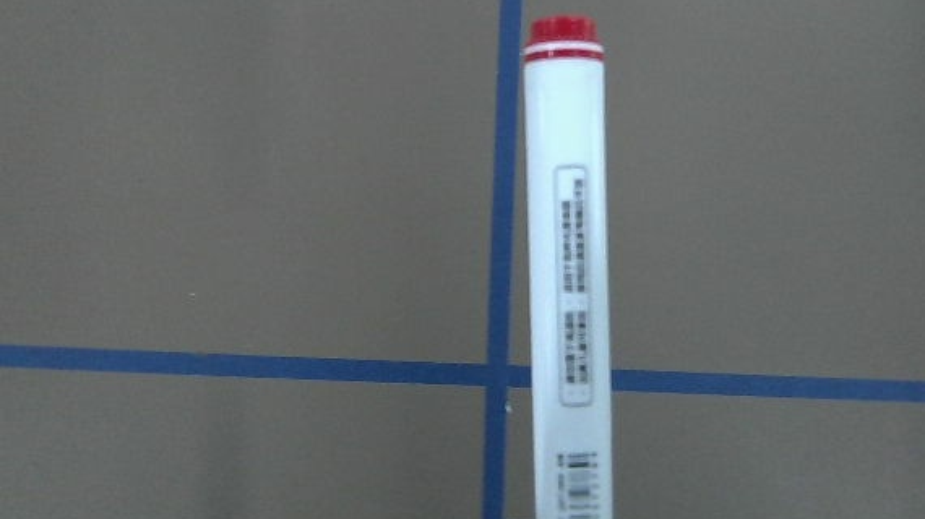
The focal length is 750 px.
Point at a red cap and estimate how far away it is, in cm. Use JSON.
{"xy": [554, 33], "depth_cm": 13.9}
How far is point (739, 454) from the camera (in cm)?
35.1
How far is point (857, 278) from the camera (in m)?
0.35
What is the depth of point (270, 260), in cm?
34.2
